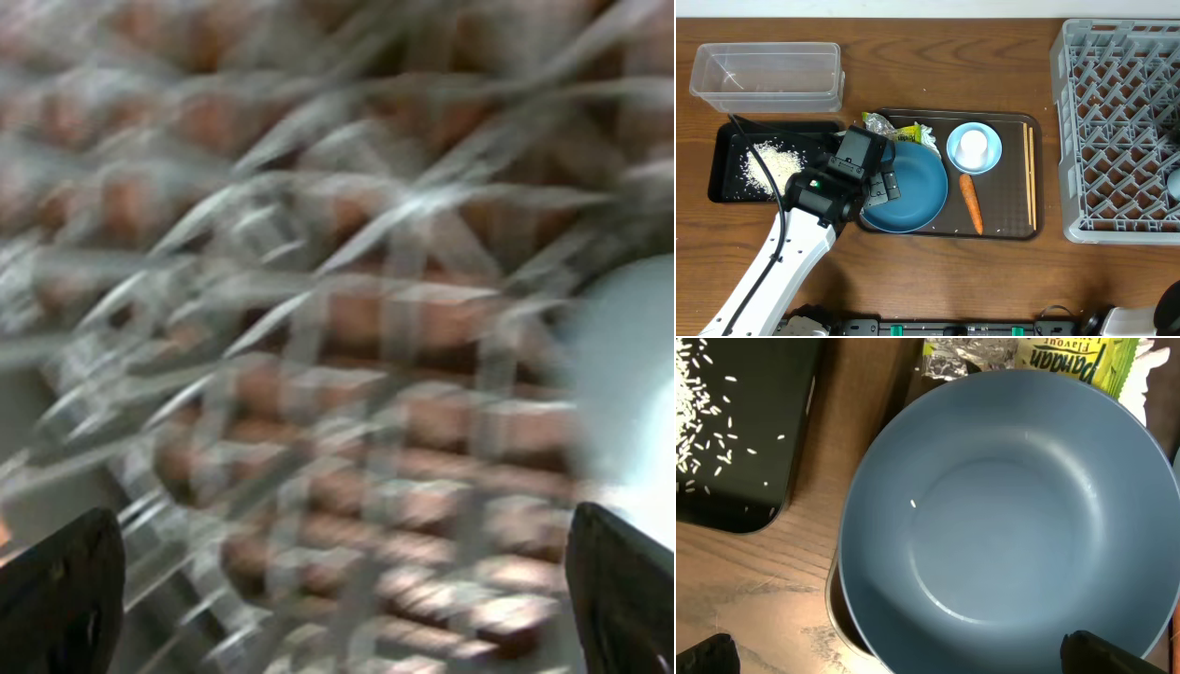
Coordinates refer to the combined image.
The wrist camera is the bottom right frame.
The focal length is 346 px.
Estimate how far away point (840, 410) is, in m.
0.236
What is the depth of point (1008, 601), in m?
0.244
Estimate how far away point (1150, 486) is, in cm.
20.5
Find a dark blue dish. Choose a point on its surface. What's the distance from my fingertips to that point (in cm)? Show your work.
Where the fingertips would meet: at (894, 651), depth ~ 9.5 cm
Dark blue dish: at (1012, 529), depth ~ 24.2 cm
Ahead = object depth - fingertip depth = 24.2 - 9.5 = 14.7 cm
Right of the fingertips ~ 8.1 cm
Down from the fingertips ~ -3.4 cm
Straight-line distance = sqrt(ahead**2 + right**2 + down**2) = sqrt(14.7**2 + 8.1**2 + (-3.4)**2) = 17.1 cm
